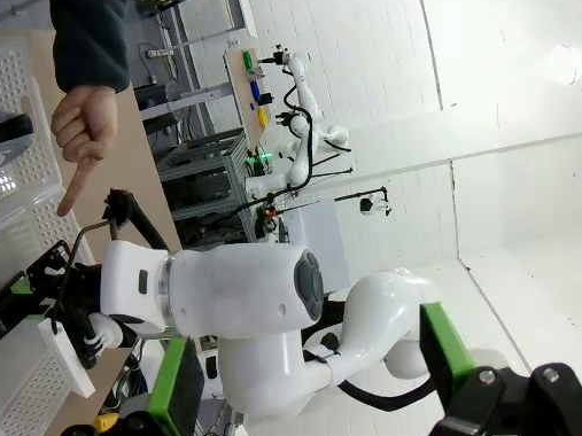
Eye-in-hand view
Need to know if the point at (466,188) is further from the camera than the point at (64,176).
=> yes
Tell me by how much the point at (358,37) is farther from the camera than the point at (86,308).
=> 3.01 meters
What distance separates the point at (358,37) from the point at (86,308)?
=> 3.51 meters
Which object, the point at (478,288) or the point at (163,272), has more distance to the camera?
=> the point at (478,288)
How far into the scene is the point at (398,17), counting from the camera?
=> 3.24 meters
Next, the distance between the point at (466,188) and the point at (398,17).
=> 1.70 meters
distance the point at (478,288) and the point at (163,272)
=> 3.61 meters
